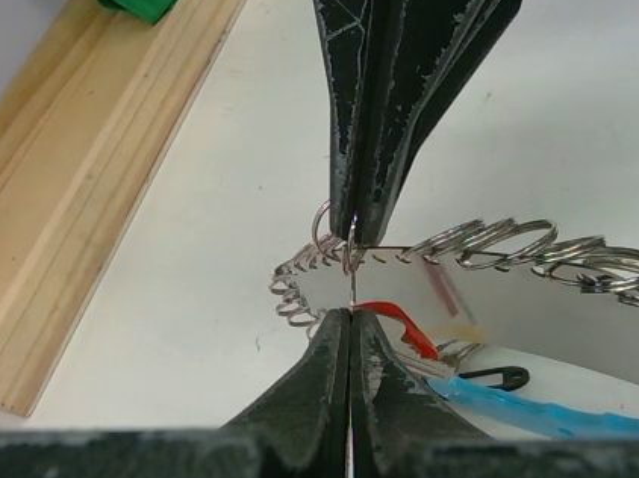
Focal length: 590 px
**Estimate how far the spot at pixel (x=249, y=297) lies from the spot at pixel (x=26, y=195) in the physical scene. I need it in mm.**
around 333 millimeters

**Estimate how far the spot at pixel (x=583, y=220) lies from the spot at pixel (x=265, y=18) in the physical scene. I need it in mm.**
around 383 millimeters

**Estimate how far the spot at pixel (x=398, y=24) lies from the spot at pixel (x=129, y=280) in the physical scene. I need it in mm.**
around 380 millimeters

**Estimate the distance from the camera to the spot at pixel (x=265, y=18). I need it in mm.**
around 562 millimeters

